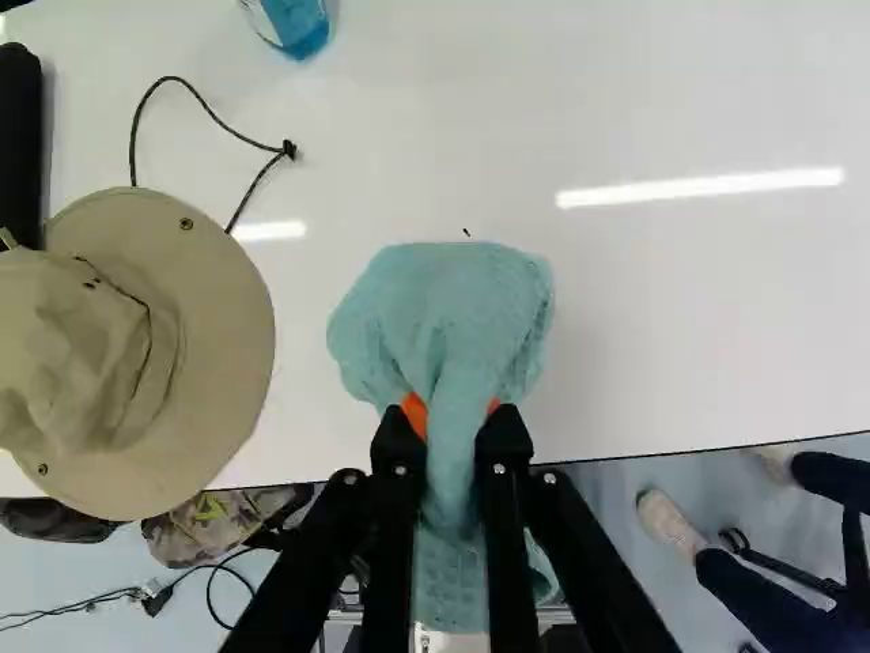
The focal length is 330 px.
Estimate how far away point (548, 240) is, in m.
0.304
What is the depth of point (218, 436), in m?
0.287
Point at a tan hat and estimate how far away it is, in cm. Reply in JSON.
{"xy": [137, 325], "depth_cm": 27.1}
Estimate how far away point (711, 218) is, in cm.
29.5
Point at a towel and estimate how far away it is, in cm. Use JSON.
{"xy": [442, 320], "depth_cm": 12.9}
